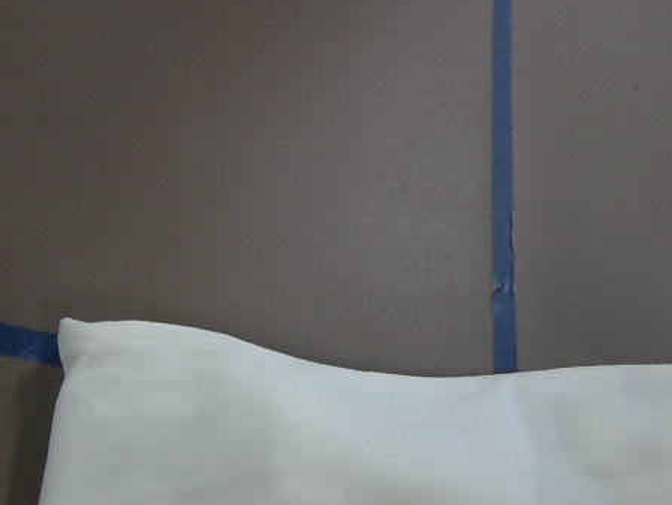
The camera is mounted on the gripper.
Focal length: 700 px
Input: Depth to point <668, 33>, please. (in mm)
Output: 381 mm
Input: For this image, is the camera closer to point <299, 88> or not, when compared with point <570, 95>?
Output: Yes
Input: Which is farther out, point <231, 195> or point <425, 65>?
Output: Point <425, 65>
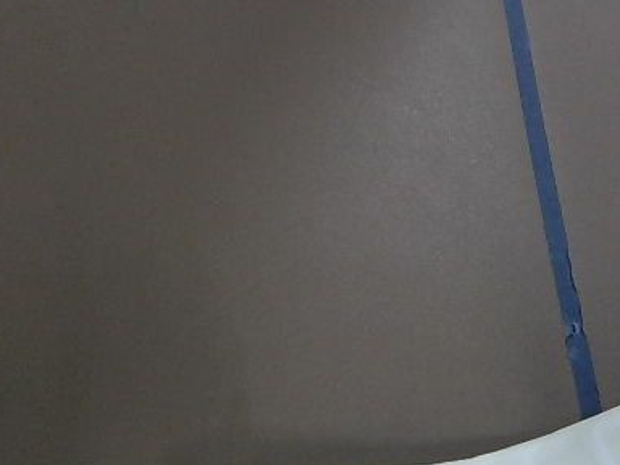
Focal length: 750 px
Input: Depth to point <197, 97>, please. (in mm)
Output: 321 mm
Input: Which is farther out, point <222, 168> or point <126, 436>?
Output: Point <222, 168>
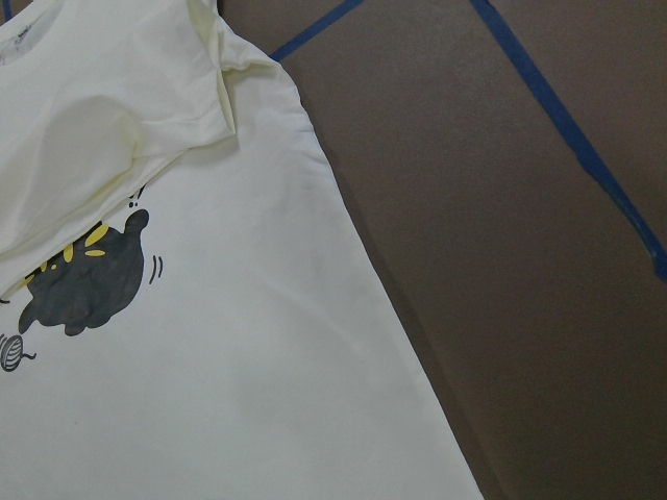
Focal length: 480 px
Input: Depth to point <504, 173>, please. (in mm)
Output: 277 mm
Input: Which is farther out, point <611, 65> or point <66, 125>?
Output: Point <66, 125>
